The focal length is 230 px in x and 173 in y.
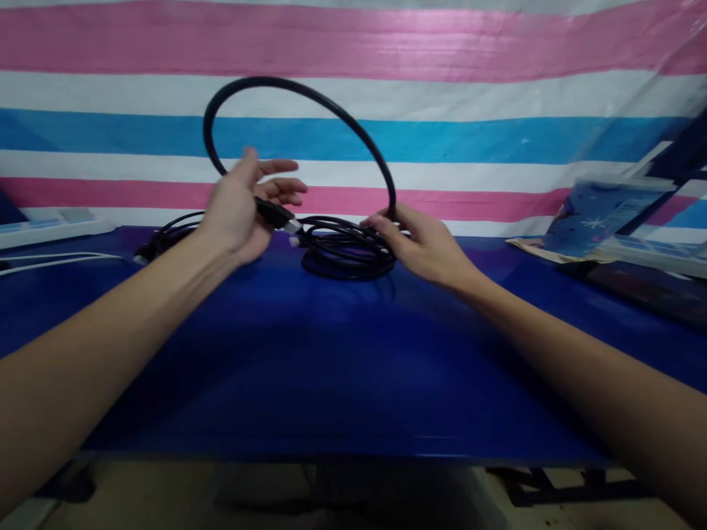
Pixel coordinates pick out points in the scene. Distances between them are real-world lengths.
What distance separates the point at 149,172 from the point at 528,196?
0.694 meters

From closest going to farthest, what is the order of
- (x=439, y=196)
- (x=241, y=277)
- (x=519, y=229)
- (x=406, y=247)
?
(x=406, y=247) → (x=241, y=277) → (x=439, y=196) → (x=519, y=229)

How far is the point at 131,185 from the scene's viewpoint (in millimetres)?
417

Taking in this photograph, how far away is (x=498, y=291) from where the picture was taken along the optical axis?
0.182m

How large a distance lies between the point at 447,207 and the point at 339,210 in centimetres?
22.9

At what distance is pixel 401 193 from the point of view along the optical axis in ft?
1.404

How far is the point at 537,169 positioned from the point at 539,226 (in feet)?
0.591

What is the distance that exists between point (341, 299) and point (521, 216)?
0.418 meters

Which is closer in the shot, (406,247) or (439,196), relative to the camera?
(406,247)

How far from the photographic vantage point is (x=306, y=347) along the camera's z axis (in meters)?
0.310

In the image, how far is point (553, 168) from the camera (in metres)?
0.406

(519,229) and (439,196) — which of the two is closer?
(439,196)

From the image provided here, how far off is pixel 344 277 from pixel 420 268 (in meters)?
0.151

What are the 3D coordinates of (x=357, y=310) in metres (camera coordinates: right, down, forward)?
(0.005, 0.084, 0.323)

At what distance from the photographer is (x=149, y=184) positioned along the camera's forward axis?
16.58 inches

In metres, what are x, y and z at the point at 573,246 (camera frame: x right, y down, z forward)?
(0.350, -0.040, 0.388)

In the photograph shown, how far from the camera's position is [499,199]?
42.9 centimetres

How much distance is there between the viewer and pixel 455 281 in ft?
0.628

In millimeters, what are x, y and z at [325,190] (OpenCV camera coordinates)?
(-65, -227, 528)

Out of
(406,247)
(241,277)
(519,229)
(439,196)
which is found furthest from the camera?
(519,229)

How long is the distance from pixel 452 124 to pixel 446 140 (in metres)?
0.028

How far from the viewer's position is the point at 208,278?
16.3 cm
